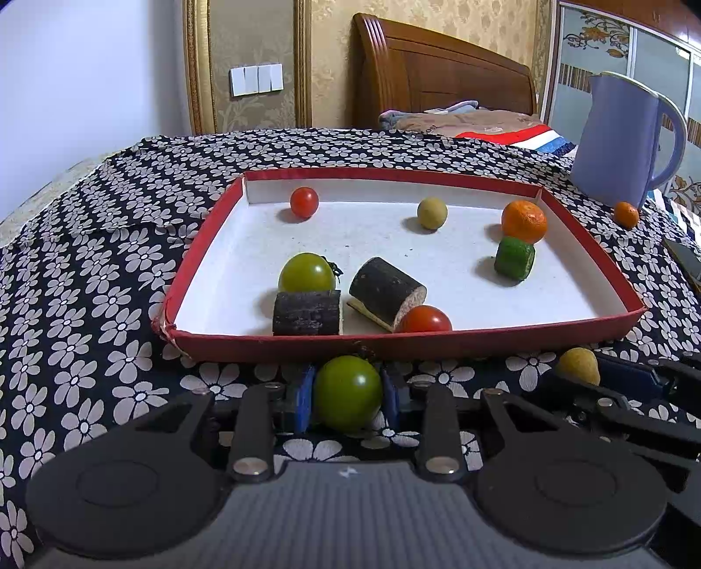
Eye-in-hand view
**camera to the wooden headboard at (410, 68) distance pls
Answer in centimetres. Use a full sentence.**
The z-distance from the camera to the wooden headboard at (410, 68) is 109.5 centimetres.

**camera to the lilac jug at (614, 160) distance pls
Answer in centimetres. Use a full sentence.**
The z-distance from the camera to the lilac jug at (614, 160) is 36.6 centimetres.

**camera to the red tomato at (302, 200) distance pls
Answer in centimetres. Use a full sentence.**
The z-distance from the camera to the red tomato at (302, 200) is 27.4 centimetres.

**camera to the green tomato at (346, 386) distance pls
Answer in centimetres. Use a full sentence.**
The z-distance from the camera to the green tomato at (346, 386) is 12.9 centimetres.

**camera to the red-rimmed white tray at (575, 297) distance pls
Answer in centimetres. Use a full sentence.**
The z-distance from the camera to the red-rimmed white tray at (575, 297) is 22.1 centimetres.

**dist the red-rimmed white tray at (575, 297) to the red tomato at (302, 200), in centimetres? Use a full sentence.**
The Euclidean distance from the red-rimmed white tray at (575, 297) to the red tomato at (302, 200) measures 24.6 centimetres.

